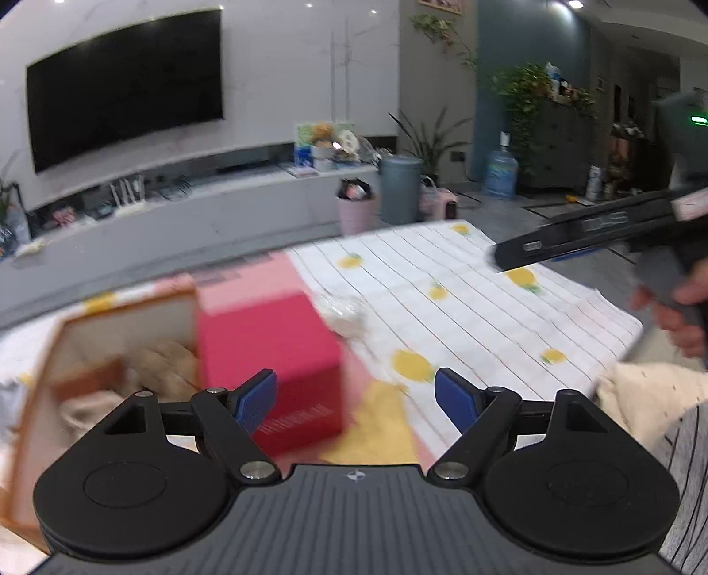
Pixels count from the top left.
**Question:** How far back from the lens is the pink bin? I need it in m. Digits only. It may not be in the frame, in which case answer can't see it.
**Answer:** 1.568

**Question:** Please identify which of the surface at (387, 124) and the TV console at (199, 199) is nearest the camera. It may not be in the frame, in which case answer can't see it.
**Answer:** TV console at (199, 199)

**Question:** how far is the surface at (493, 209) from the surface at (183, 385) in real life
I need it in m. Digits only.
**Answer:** 2.360

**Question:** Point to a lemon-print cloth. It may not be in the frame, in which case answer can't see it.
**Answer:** (465, 310)

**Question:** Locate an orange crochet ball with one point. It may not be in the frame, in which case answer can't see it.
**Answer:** can't see it

